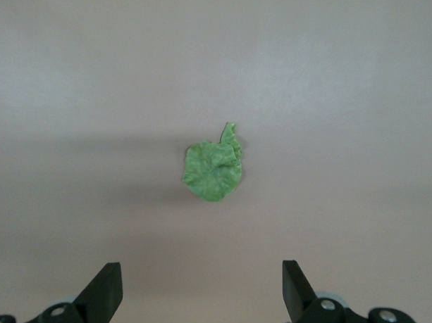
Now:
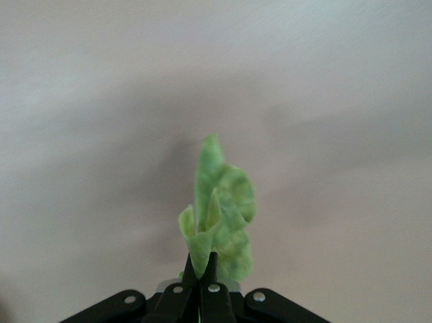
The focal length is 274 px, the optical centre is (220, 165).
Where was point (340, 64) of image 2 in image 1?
[193, 131]
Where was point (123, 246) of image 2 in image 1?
[56, 197]
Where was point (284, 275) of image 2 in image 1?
[146, 243]
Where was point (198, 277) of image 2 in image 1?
on the gripper
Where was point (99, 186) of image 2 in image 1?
[55, 156]
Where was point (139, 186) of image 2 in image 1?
[78, 163]
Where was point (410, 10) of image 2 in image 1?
[226, 117]
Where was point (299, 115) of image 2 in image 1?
[170, 149]
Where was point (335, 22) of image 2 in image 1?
[193, 111]
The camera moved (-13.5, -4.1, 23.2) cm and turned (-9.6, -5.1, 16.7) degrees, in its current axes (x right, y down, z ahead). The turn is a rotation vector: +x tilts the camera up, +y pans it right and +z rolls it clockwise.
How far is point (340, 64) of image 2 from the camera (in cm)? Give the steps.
Same point in image 1: (193, 131)
Lens distortion: small
Corrected for the turn = (193, 131) rotated by (9.6, 5.1, -16.7) degrees = (201, 90)
Disparity in x = 201 - 340 = -139 px
Pixels from centre = 201 - 220 = -19 px
Depth = (focal length * move right - pixels from centre * move ahead) / disparity = (274 * (-13.5) - (-19) * 23.2) / (-139) = (-3699 - (-440.8)) / (-139) = -3258.2 / (-139) = 23.4 cm
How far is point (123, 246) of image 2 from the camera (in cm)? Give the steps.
Same point in image 1: (56, 197)
Lens distortion: small
Corrected for the turn = (56, 197) rotated by (9.6, 5.1, -16.7) degrees = (98, 191)
Disparity in y = 191 - 246 = -55 px
Pixels from centre = 191 - 165 = 26 px
Depth = (focal length * move down - pixels from centre * move ahead) / disparity = (274 * (-4.1) - 26 * 23.2) / (-55) = (-1123.4 - 603.2) / (-55) = -1726.6 / (-55) = 31.4 cm
